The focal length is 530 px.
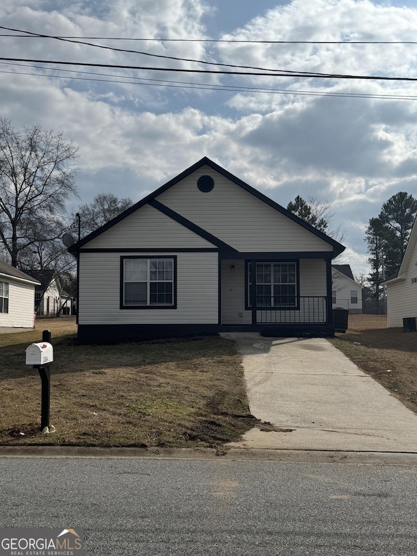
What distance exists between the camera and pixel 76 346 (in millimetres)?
18297

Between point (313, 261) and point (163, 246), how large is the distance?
6.23 m

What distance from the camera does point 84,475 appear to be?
5.88 metres

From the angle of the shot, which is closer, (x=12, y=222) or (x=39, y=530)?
(x=39, y=530)

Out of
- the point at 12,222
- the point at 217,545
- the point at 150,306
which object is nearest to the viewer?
the point at 217,545

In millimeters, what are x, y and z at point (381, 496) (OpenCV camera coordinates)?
(1708, 2155, 5270)

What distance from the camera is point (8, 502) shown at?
494 centimetres

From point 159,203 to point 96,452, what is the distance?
1417cm

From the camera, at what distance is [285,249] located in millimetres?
20625

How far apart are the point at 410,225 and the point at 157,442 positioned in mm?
64373

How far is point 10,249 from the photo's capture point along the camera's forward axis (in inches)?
1962

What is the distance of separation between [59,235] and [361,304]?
123ft

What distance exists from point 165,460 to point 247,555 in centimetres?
283

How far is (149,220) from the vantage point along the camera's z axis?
780 inches

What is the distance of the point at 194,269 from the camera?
64.2 feet

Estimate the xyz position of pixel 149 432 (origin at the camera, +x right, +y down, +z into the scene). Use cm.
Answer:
(-85, 222, 767)

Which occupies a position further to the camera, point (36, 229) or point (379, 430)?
point (36, 229)

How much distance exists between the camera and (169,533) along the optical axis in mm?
4266

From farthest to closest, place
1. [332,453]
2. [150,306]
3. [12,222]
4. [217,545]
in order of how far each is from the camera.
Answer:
[12,222] → [150,306] → [332,453] → [217,545]

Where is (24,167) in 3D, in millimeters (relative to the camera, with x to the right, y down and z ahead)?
(-16847, -10138, 48844)

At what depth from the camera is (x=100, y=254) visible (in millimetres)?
19641

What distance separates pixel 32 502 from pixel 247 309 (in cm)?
1675

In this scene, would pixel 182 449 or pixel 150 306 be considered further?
pixel 150 306
